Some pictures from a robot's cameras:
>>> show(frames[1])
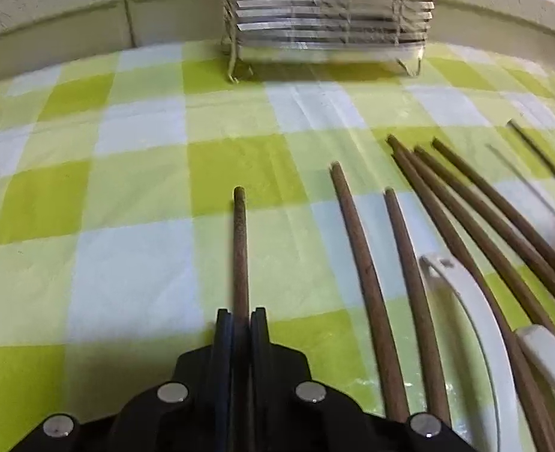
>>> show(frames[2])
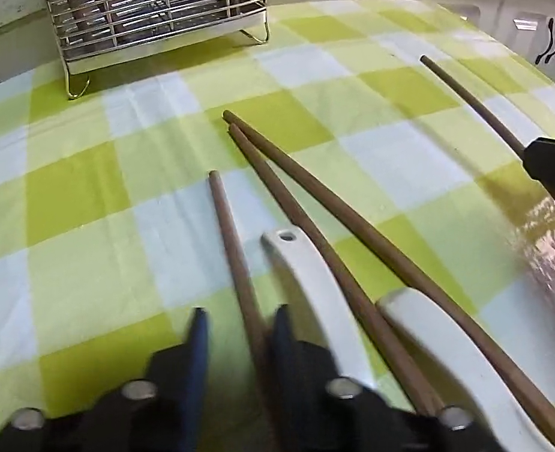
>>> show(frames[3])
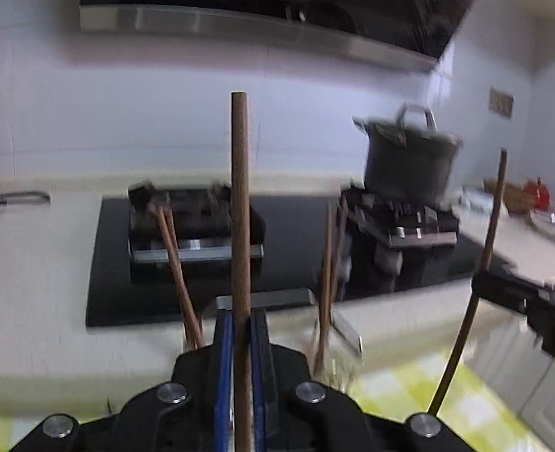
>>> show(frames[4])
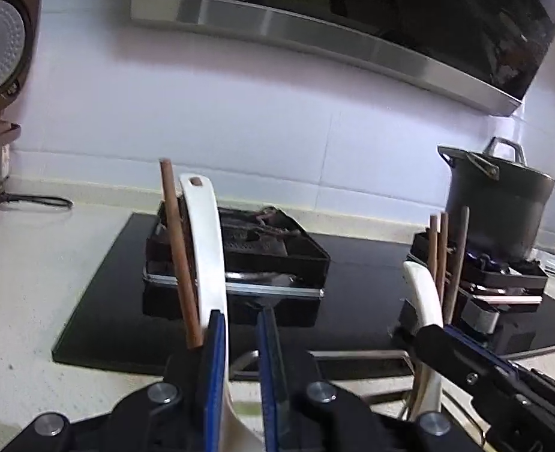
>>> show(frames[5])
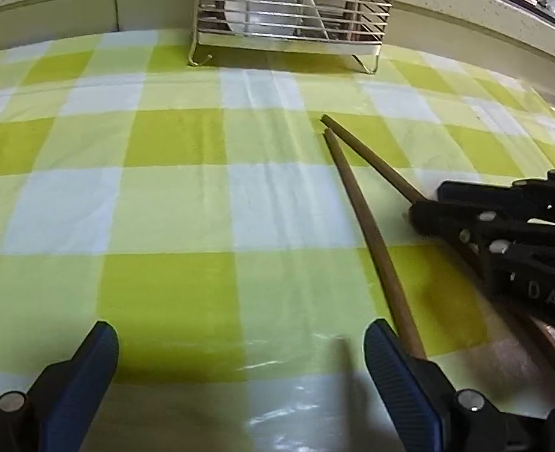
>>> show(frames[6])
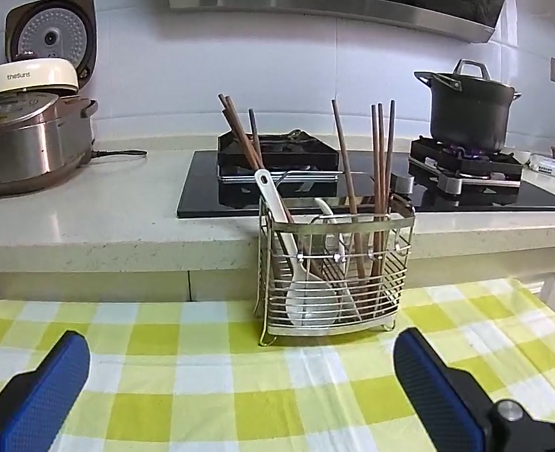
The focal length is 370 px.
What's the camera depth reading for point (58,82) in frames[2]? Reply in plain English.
I'd estimate 241 mm.
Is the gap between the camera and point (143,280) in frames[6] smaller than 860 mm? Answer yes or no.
yes
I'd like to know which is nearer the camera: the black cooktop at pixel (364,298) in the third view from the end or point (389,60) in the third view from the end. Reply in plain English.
The black cooktop at pixel (364,298) in the third view from the end is the nearer one.
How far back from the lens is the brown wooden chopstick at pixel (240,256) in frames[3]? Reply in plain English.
I'd estimate 141 mm.
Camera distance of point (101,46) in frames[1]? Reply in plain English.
Estimated at 286 mm.
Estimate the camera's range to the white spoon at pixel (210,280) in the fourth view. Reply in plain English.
148 mm or so.
